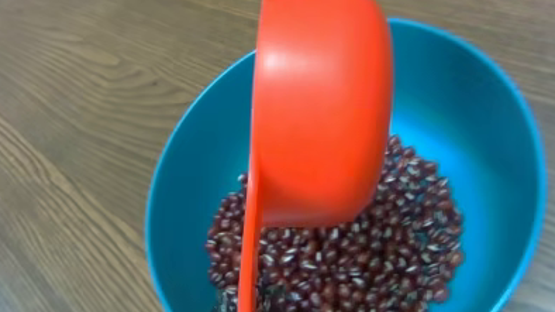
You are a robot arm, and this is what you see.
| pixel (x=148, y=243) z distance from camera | 205 millimetres |
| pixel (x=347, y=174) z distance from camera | 95 millimetres |
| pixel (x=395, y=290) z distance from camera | 209 millimetres |
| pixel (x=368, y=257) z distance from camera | 216 millimetres |
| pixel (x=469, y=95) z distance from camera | 204 millimetres |
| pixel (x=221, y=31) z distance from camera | 426 millimetres |
